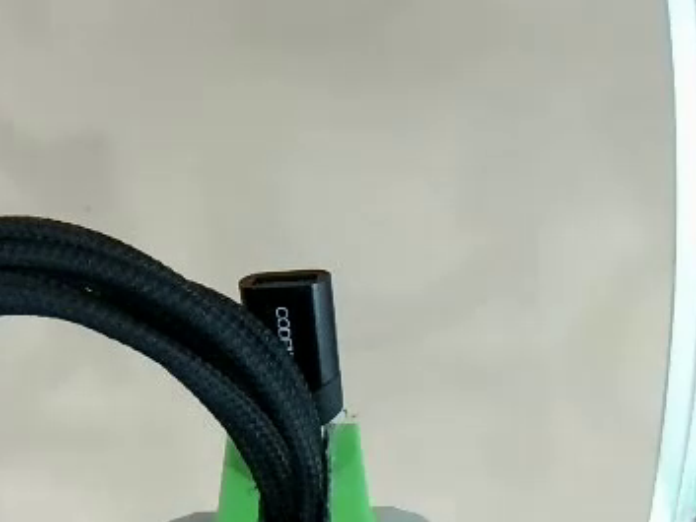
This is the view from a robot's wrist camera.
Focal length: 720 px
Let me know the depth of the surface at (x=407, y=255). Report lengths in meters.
About 0.278 meters
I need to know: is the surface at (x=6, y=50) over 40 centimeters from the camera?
No
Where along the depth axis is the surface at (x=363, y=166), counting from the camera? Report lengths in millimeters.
About 265 millimeters
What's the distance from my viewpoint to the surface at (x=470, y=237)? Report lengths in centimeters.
About 28.1 centimeters
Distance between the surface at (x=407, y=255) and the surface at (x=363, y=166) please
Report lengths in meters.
About 0.039 meters
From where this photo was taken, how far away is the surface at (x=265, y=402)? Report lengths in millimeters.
About 122 millimeters
